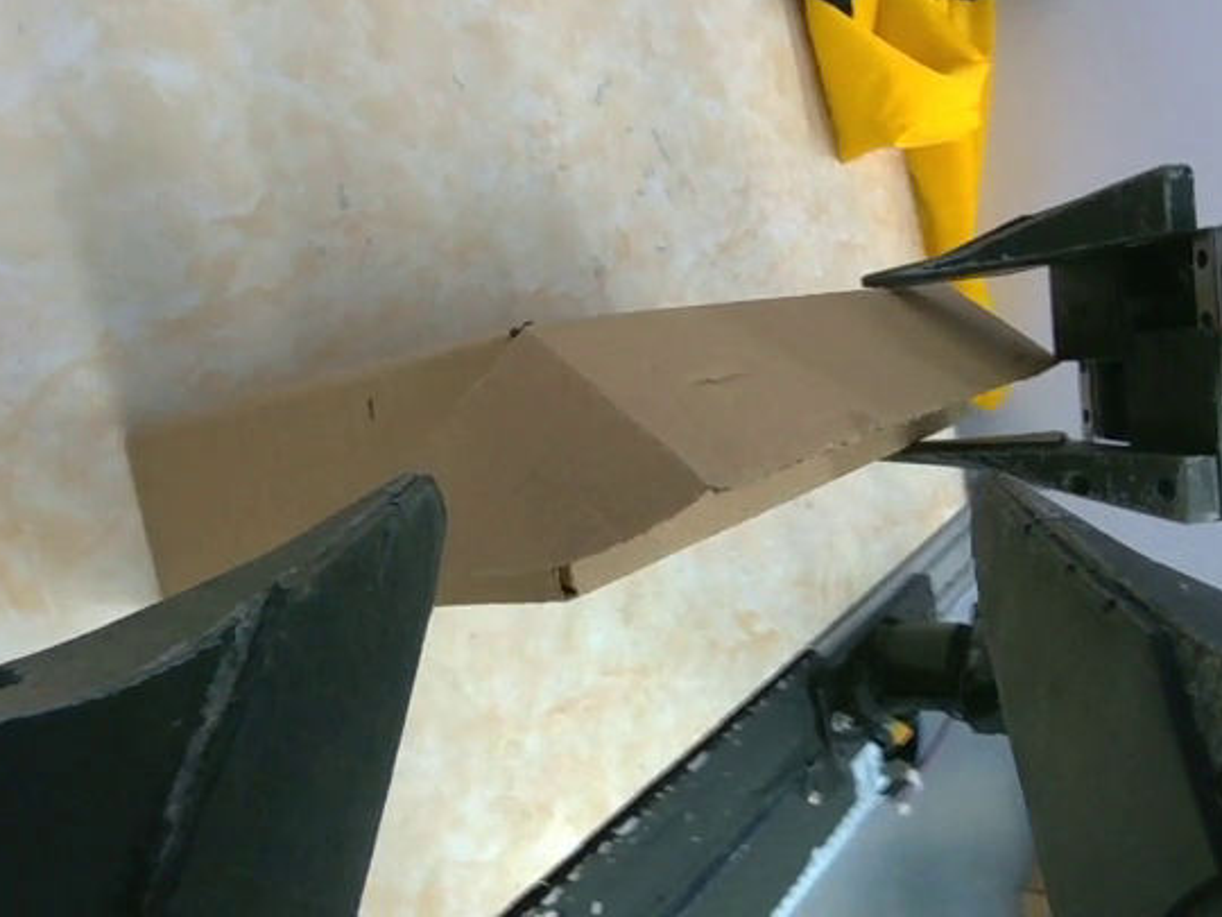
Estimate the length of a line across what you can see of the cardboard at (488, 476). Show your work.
Real size ≈ 32.3 cm
Endpoints: (157, 562), (1024, 338)
Size in the image = √((1024 - 157)² + (562 - 338)²) = 895 px
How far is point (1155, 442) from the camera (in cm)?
32.9
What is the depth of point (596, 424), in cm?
20.3
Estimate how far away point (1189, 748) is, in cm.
8.2
